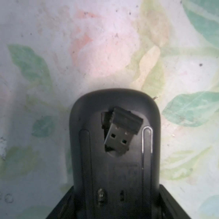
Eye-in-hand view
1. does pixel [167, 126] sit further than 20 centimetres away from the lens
No
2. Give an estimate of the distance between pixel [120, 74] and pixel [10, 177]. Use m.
Approximately 0.114 metres
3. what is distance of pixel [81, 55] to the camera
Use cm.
Approximately 8.6 centimetres
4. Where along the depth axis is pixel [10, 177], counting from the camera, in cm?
Approximately 10.0 centimetres
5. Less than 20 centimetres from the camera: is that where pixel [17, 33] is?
Yes
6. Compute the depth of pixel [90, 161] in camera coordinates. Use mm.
Approximately 69 millimetres
